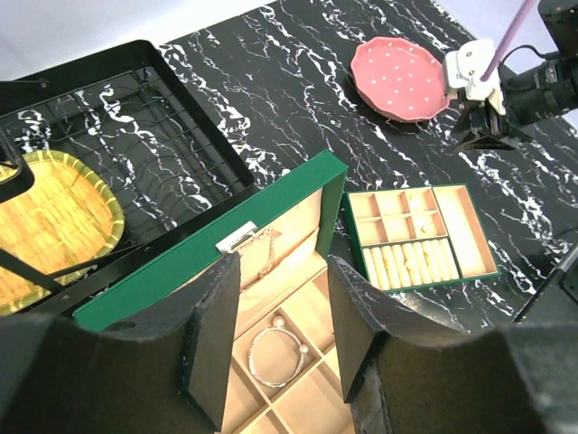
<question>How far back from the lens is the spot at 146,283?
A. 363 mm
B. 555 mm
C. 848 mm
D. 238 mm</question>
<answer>D</answer>
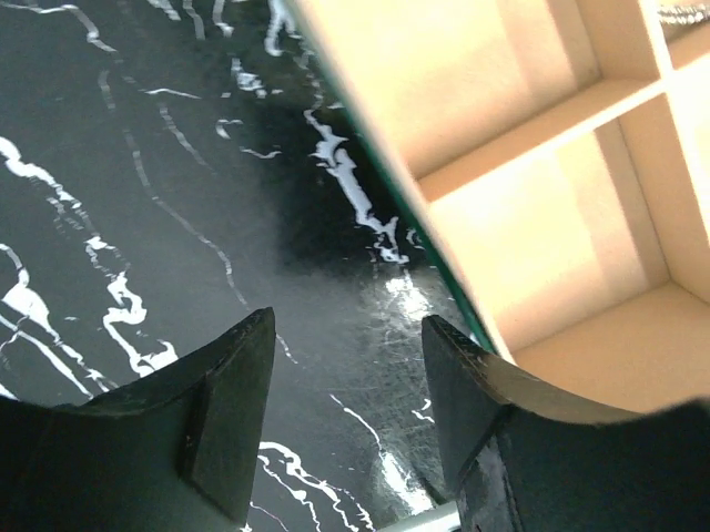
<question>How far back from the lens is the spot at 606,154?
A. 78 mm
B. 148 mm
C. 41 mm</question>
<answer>B</answer>
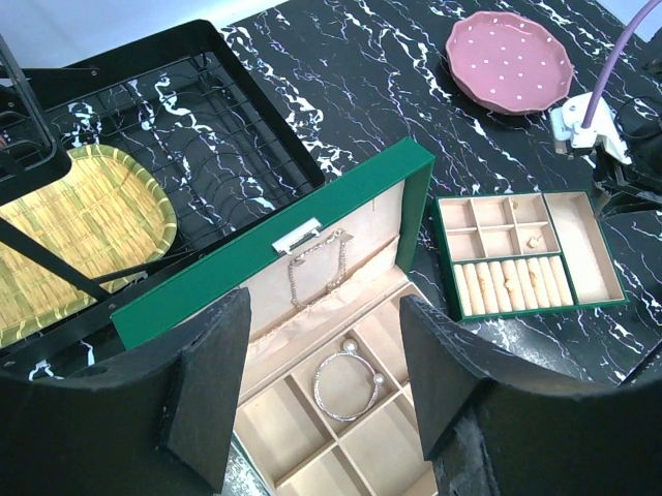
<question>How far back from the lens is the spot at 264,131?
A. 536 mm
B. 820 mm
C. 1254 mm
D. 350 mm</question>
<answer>A</answer>
